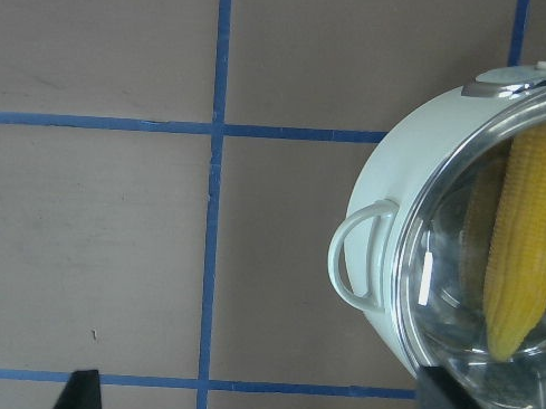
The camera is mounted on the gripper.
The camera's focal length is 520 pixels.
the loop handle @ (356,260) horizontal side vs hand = right
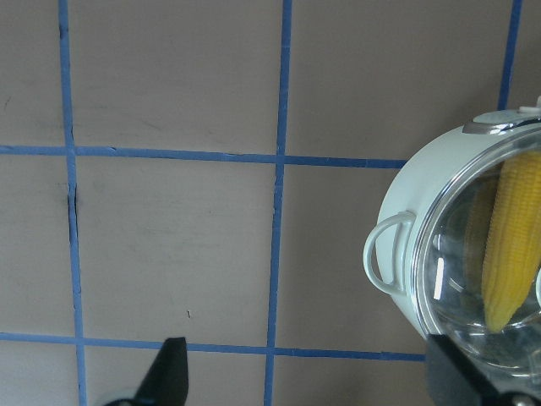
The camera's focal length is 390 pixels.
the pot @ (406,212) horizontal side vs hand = right
